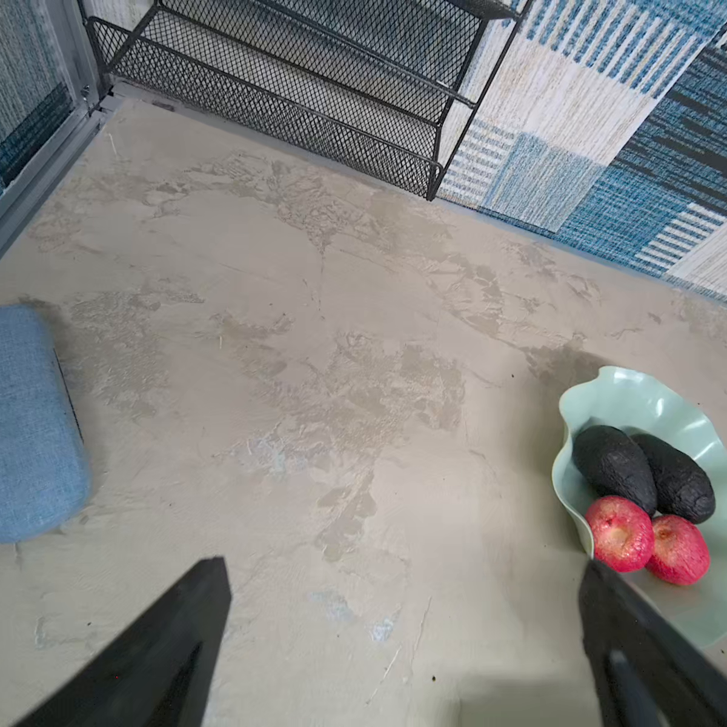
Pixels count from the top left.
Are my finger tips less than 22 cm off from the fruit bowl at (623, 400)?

no

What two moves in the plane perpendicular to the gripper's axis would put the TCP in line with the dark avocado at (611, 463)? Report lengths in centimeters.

Right by 20.5 cm and down by 17.5 cm.

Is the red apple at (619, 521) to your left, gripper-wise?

no

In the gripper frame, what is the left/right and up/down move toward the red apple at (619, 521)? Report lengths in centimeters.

Right by 19.5 cm and down by 19.7 cm.

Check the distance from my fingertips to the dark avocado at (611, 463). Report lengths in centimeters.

Approximately 36.0 cm.

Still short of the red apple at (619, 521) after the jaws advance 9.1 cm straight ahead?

yes

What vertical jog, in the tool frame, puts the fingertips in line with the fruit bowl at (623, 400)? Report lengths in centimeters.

Down by 15.2 cm.

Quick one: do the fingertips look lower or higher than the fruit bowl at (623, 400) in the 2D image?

Lower.

